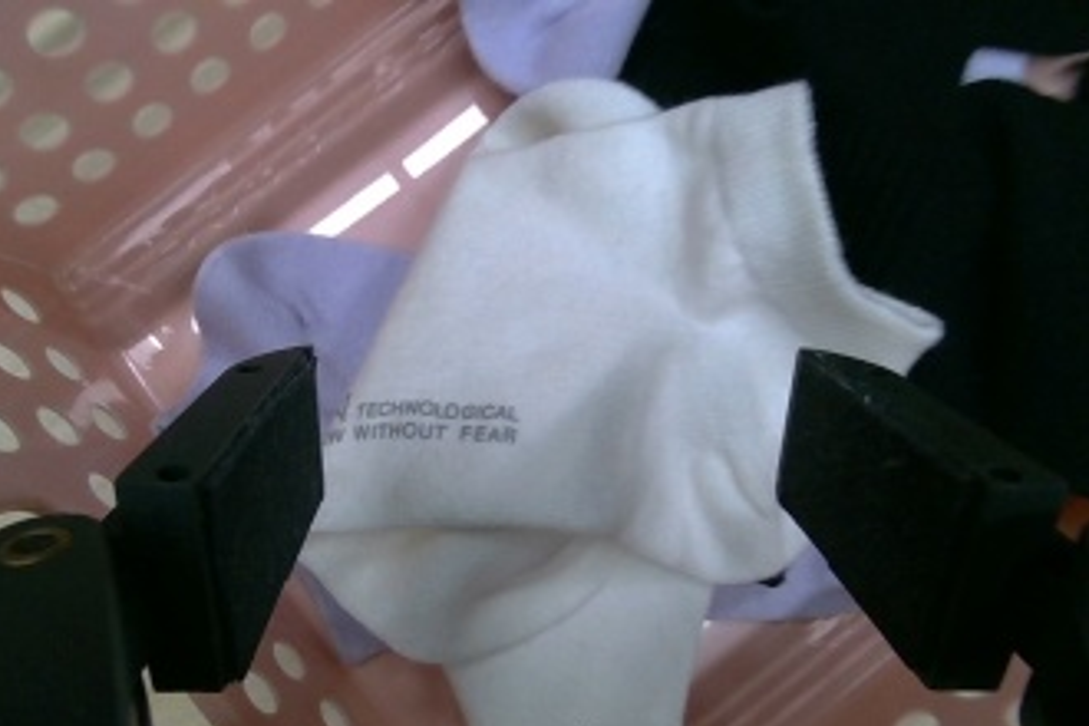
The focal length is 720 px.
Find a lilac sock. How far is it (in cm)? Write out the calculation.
Pixel: (539, 41)
Endpoints: (473, 47), (628, 47)
Apparent size = 628 - 473 = 155 px
Actual size ≈ 3.3 cm
Depth = focal length · actual size / apparent size = 720 · 3.3 / 155 = 15.3 cm
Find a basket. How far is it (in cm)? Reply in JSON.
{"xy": [54, 140], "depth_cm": 13.4}
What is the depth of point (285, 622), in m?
0.150
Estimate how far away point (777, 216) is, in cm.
12.7
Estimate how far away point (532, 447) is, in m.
0.131
